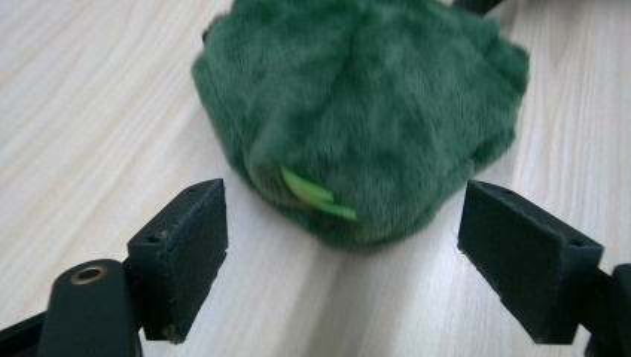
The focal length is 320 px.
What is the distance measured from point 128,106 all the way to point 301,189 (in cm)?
14.3

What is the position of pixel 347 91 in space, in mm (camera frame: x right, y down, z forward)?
(13, -35, 131)

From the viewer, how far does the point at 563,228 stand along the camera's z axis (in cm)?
6.9

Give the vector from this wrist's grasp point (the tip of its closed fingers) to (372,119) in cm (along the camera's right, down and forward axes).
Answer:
(1.3, -3.1, 1.4)

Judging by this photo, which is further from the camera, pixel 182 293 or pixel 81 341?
pixel 182 293

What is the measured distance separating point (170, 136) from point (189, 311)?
0.463 feet

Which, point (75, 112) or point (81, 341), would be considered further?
point (75, 112)

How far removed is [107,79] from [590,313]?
10.25 inches

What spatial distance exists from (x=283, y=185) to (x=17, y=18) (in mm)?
266

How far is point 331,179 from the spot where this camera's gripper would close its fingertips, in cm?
1.6

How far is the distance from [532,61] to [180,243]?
0.24m

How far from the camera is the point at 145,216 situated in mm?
169

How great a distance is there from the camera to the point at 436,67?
0.453 feet

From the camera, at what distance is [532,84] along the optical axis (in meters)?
0.20

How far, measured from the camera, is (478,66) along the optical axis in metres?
0.14

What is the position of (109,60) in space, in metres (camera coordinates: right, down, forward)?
(-0.142, -0.082, 0.220)

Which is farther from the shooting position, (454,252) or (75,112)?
(75,112)

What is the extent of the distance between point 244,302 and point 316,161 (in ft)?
0.25

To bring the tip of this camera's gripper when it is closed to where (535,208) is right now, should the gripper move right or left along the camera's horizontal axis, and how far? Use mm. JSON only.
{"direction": "right", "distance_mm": 44}

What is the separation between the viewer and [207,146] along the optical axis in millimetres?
188

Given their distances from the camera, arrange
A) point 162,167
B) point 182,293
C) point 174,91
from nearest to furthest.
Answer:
1. point 182,293
2. point 162,167
3. point 174,91

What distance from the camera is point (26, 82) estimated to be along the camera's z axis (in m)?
0.21

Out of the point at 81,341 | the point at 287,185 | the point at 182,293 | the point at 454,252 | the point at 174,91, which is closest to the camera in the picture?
the point at 81,341

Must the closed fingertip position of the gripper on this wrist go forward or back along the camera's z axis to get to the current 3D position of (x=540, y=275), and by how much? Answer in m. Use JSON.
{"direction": "back", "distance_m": 0.044}

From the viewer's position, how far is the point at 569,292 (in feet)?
0.22

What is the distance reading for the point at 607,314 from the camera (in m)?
0.06

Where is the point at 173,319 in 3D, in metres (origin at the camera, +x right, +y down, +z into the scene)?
(-0.030, 0.030, 0.069)
